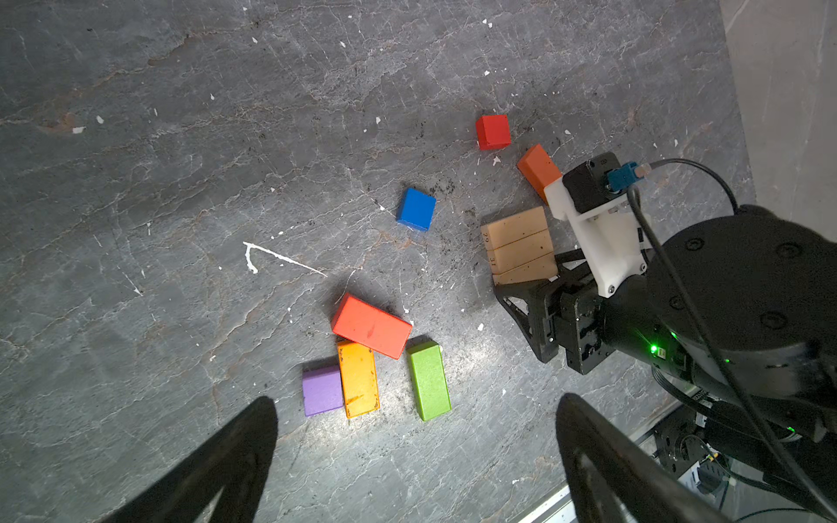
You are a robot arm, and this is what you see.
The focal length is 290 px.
How far does the arm still need to advance before the fingertips are even with the green bar seen at (x=423, y=354)? [metres]
Only counting the approach direction, the green bar seen at (x=423, y=354) is forward of the fingertip plane by 0.139 metres.
The purple cube seen at (x=321, y=382) — left of the gripper or not?
Yes
Estimate how far the green bar seen at (x=423, y=354) sits to the left or right of the gripper tips. [metres]
Relative to the jaws, the side-to-side position of the green bar seen at (x=423, y=354) is 0.007 metres to the right.
